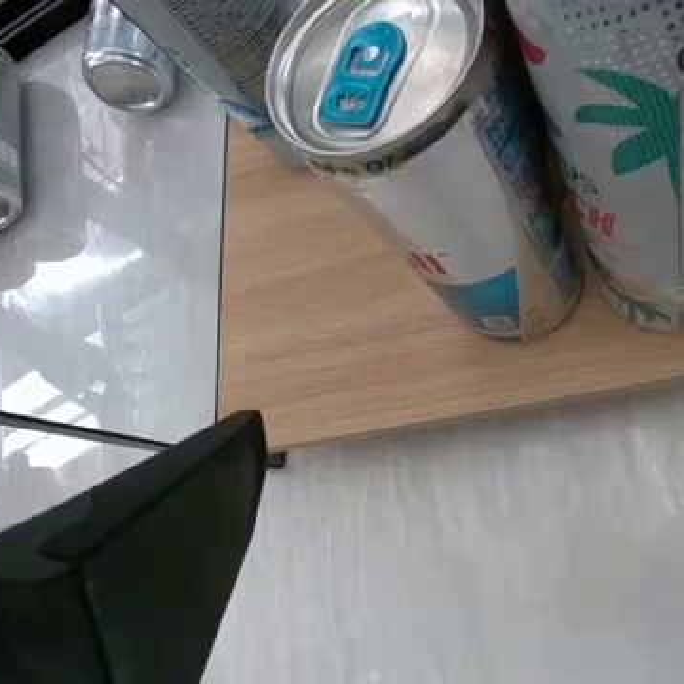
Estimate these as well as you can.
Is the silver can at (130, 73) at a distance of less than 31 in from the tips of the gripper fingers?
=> Yes.
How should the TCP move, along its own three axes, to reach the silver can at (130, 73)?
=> Left 8.2 in, then up 3.2 in, then forward 13.7 in.
